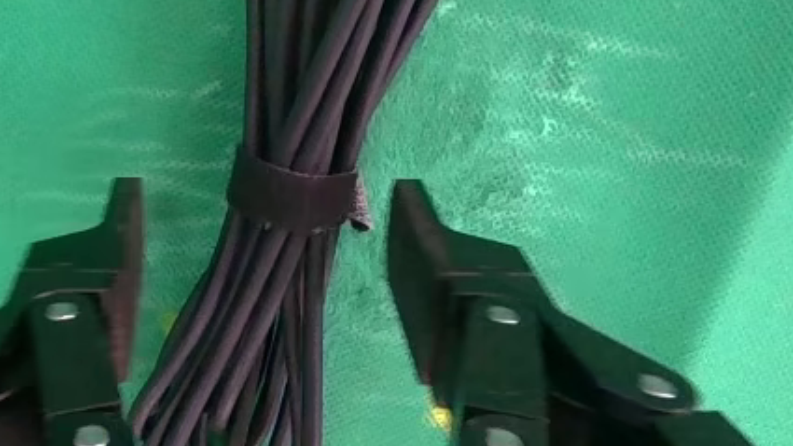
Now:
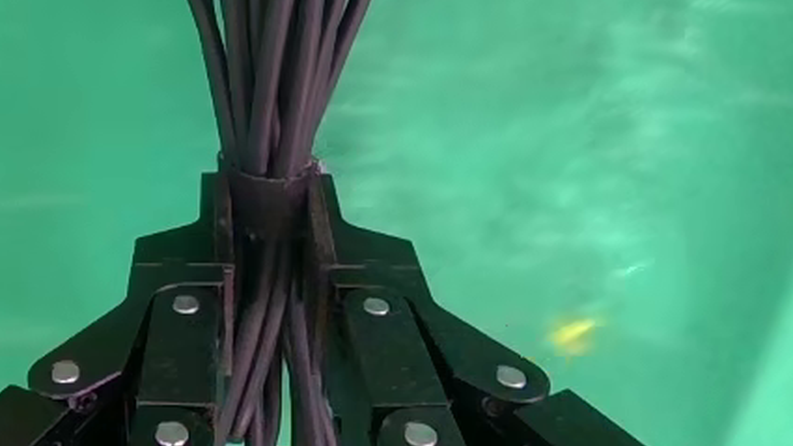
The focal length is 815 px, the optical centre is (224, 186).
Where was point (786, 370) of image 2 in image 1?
out of view
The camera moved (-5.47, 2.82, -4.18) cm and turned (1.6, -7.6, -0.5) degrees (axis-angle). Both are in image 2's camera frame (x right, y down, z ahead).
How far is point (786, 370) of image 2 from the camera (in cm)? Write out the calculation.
In image 1: out of view, so can't triangulate
Depth ≈ 21.8 cm
